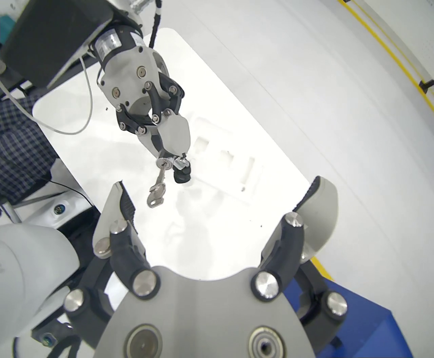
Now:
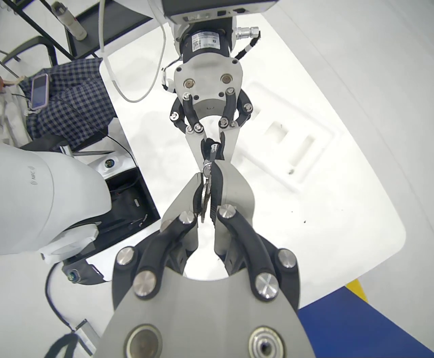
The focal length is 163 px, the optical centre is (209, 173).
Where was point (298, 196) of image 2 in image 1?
[253, 206]
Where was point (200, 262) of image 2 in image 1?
hidden
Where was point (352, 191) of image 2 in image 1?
[290, 192]
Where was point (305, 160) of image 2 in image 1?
[252, 177]
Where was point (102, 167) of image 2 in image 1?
[51, 214]
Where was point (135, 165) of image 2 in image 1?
[91, 205]
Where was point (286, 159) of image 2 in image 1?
[237, 179]
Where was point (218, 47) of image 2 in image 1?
moved
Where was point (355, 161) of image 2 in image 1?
[287, 169]
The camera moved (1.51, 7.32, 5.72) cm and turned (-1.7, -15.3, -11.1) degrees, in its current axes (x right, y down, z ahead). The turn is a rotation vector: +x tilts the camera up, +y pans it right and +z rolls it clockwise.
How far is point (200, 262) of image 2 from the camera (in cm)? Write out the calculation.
Match in image 1: hidden, so can't triangulate
Depth by eye ~ 44.8 cm
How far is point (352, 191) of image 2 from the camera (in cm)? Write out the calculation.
Match in image 1: (290, 192)
Lens distortion: too large to triangulate
Depth by eye ~ 41.7 cm
